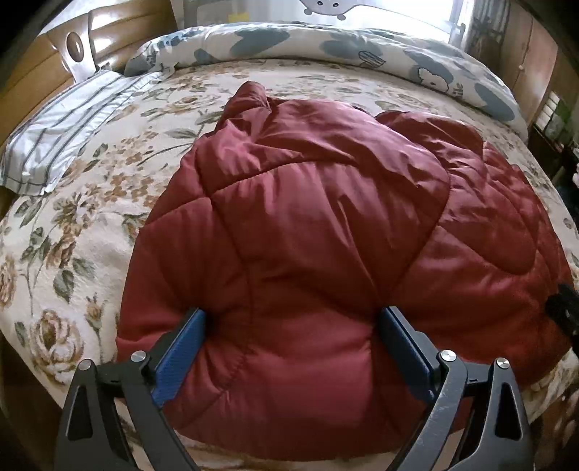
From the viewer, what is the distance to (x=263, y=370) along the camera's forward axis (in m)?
0.091

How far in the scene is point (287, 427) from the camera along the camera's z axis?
0.248 feet

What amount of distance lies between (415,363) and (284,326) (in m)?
0.061

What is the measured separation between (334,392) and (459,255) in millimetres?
98

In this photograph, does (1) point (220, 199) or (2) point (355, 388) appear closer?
(2) point (355, 388)

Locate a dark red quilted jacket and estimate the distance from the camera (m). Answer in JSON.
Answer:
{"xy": [326, 203], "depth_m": 0.113}

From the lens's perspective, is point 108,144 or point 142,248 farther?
point 108,144

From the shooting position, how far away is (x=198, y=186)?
126 mm

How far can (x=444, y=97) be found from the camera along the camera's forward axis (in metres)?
0.560

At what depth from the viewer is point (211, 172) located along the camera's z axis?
0.127 meters

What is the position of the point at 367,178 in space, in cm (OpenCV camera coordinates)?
(4.7, -3.9, 12.3)

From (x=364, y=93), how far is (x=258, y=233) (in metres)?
0.551

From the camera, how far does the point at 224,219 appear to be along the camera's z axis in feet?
0.375

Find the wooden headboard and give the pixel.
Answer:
(36, 73)

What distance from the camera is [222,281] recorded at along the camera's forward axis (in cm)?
10.9

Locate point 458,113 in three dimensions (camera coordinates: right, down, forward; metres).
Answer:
(0.569, -0.435, 0.482)

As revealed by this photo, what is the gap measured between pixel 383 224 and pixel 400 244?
0.014 m

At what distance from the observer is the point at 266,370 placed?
0.091 metres

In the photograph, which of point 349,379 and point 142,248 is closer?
point 349,379

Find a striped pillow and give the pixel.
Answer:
[65,130]

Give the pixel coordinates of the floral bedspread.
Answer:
(91,217)
